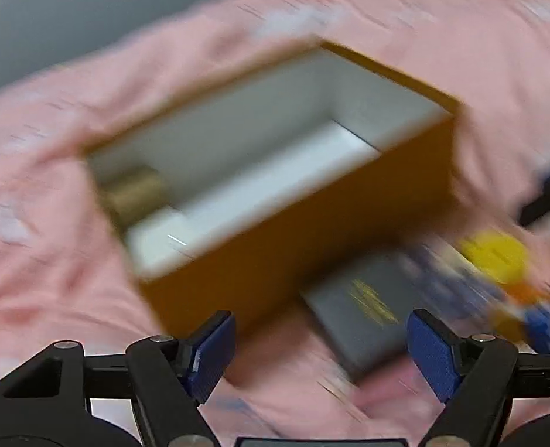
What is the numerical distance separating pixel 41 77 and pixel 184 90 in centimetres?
72.1

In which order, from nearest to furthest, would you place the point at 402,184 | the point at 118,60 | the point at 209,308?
the point at 209,308 < the point at 402,184 < the point at 118,60

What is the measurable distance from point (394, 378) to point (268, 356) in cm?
9.8

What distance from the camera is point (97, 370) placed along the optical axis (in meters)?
0.093

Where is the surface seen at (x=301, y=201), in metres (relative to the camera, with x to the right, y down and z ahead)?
(0.019, -0.015, 0.302)

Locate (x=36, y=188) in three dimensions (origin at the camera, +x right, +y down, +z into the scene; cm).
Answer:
(-31.0, -4.3, 50.4)

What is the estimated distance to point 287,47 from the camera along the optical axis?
753 millimetres

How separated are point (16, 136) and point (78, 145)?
1.052ft

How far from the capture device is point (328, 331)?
30.1 cm

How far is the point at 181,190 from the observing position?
19.52 inches

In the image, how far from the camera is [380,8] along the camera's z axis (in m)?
0.866

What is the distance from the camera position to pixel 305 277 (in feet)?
1.144

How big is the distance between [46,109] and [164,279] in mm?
800

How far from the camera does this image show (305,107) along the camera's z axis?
1.722 feet

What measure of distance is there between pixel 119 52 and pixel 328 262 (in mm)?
684

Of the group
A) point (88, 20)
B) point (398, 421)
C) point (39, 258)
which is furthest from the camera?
point (88, 20)

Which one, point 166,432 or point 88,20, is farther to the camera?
point 88,20

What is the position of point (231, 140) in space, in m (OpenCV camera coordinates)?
(-0.051, -0.095, 0.497)

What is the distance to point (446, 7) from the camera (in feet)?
2.637

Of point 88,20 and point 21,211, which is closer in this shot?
point 21,211

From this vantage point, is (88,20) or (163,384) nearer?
(163,384)

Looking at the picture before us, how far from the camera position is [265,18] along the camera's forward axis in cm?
84.1

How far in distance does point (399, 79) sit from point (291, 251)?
0.197m
